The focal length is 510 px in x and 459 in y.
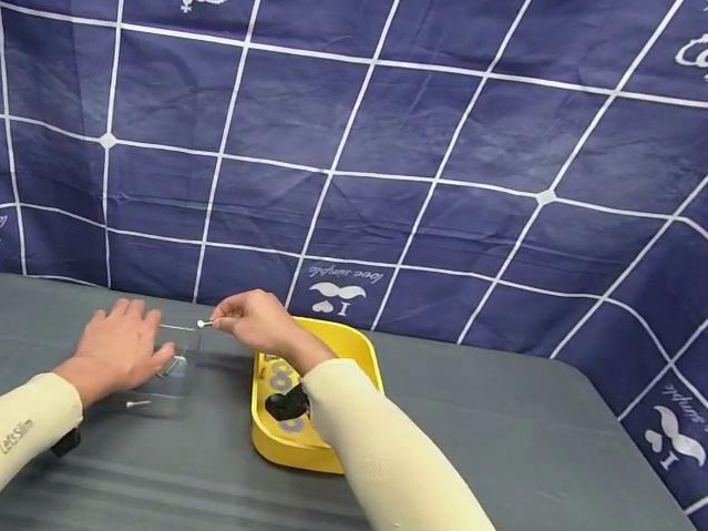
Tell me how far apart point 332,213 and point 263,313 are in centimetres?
23.9

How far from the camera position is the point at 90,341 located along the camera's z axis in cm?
49.4

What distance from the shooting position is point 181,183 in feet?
2.25

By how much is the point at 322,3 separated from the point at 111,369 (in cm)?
49.6

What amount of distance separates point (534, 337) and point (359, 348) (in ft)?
1.10

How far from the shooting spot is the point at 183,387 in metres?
0.63

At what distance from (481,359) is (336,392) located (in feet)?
1.63

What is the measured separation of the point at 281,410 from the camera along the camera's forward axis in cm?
51.6

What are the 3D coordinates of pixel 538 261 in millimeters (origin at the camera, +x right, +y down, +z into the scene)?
(258, -5, 834)

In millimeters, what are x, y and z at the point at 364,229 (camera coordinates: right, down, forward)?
(13, -58, 780)

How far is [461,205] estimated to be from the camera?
2.595ft

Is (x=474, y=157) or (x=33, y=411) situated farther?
(x=474, y=157)

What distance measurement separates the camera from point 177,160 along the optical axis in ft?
2.17

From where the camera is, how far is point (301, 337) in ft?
1.79

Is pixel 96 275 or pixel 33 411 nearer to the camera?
pixel 33 411

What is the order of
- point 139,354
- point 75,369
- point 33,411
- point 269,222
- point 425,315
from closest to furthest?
point 33,411, point 75,369, point 139,354, point 269,222, point 425,315

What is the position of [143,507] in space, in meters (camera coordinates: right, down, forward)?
(-0.212, 0.278, 0.483)

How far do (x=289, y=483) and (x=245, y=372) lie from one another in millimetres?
169

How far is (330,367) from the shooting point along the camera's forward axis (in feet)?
1.58

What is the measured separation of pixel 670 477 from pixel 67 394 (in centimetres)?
73.6

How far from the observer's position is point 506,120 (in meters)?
0.73

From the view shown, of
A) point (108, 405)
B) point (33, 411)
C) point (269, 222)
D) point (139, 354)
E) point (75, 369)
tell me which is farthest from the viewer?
point (269, 222)

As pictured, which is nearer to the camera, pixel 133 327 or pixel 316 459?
pixel 133 327
